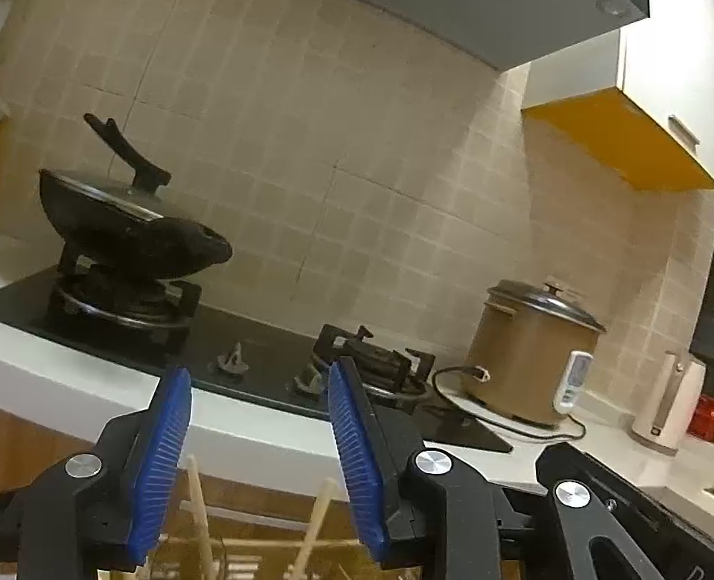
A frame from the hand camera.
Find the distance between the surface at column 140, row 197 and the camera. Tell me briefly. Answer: 56.1 cm, roughly.
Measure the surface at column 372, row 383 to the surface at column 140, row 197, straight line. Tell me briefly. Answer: 43.5 cm
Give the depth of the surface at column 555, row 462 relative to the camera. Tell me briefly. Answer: I'd say 16.8 cm.
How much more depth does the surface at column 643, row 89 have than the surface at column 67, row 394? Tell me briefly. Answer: My estimate is 48.6 cm.
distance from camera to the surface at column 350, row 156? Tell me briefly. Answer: The surface at column 350, row 156 sits about 100.5 cm away.
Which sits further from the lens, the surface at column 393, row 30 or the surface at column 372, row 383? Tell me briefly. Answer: The surface at column 393, row 30, it's more distant.
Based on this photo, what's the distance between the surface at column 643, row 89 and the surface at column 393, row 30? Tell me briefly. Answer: Approximately 59.5 cm.
